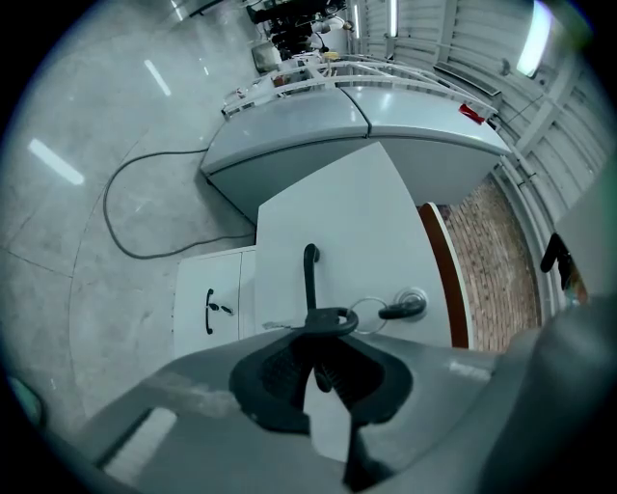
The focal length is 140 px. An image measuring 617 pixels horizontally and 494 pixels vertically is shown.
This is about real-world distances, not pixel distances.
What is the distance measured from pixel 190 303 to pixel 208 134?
2.458 ft

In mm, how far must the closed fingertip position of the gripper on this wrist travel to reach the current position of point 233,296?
285

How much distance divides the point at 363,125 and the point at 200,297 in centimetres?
70.4

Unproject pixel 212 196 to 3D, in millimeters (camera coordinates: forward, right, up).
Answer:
(553, -444, 242)

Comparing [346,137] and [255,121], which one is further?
[255,121]

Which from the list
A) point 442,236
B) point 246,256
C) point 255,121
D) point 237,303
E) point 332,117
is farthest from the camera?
point 255,121

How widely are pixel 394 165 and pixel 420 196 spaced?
0.349 metres

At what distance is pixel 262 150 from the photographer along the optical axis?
0.433 meters

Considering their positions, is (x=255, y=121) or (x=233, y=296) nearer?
(x=233, y=296)

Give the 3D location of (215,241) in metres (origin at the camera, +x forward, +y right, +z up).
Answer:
(0.560, -0.417, 0.038)

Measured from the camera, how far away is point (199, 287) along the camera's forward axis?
33.6 cm

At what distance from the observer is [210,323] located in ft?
0.973

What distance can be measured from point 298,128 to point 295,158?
0.107 m

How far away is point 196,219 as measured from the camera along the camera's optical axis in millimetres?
468

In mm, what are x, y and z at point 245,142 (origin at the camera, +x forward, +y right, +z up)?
(432, -244, 396)

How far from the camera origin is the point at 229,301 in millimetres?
309

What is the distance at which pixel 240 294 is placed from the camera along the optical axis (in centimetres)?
31.0

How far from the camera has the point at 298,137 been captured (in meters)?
0.407

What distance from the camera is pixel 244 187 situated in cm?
58.5

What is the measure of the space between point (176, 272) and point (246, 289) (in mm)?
290

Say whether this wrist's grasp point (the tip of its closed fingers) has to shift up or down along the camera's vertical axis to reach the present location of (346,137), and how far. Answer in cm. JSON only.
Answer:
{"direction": "up", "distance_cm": 44.2}

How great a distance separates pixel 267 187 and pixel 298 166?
0.176 m

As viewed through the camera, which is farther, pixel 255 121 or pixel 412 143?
pixel 255 121

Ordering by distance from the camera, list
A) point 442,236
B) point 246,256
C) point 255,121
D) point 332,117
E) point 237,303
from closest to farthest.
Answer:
point 442,236
point 237,303
point 246,256
point 332,117
point 255,121

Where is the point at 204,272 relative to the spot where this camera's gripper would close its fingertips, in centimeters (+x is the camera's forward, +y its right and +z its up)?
(23.8, -30.5, -0.8)

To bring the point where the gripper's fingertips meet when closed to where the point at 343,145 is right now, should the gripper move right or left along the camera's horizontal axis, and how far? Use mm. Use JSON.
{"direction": "right", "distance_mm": 103}

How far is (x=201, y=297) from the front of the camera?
324mm
